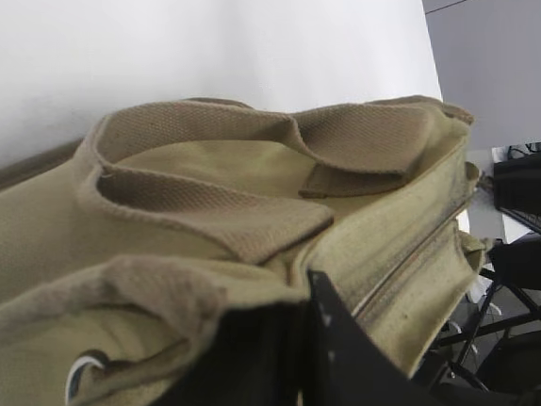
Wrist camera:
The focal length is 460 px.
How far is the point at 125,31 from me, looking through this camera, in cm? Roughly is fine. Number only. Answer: 26
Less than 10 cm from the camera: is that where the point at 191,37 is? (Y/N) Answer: N
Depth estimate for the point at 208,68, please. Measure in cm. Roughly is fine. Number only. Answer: 30
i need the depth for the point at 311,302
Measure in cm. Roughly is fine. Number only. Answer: 10
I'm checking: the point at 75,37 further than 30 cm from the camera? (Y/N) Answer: N
